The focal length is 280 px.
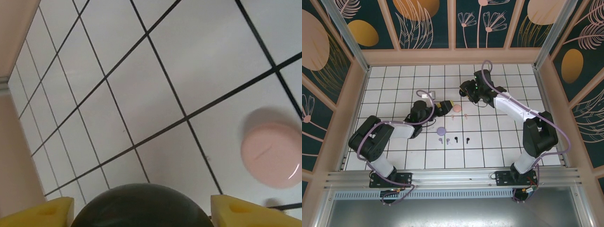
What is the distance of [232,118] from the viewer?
0.804ft

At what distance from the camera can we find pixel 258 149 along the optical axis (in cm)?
21.1

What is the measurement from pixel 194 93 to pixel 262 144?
0.084m

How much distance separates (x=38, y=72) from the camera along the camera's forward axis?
0.533 meters

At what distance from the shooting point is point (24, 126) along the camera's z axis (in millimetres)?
659

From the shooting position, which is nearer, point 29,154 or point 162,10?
point 162,10

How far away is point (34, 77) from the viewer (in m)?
0.553

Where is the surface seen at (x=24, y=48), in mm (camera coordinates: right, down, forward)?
(-263, -134, 561)

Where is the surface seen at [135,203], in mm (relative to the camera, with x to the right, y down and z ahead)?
(-5, 25, 79)

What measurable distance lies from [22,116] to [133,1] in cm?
47.1

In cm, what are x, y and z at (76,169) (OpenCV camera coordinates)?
(-13.4, 10.0, 49.3)

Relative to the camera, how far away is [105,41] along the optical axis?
0.354 m

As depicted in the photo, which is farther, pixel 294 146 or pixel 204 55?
pixel 204 55

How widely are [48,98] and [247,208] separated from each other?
0.496 m

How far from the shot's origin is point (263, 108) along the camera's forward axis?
222 mm

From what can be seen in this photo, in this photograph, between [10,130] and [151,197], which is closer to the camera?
[151,197]

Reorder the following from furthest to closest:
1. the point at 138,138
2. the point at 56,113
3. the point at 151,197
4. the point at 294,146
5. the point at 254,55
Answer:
the point at 56,113
the point at 138,138
the point at 254,55
the point at 294,146
the point at 151,197

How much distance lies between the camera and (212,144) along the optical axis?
10.45 inches

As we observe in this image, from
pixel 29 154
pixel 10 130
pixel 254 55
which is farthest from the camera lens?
pixel 10 130

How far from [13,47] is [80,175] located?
346mm

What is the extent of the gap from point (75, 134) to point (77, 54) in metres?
0.139

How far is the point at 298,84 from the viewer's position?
0.201m

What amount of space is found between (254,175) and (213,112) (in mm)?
65
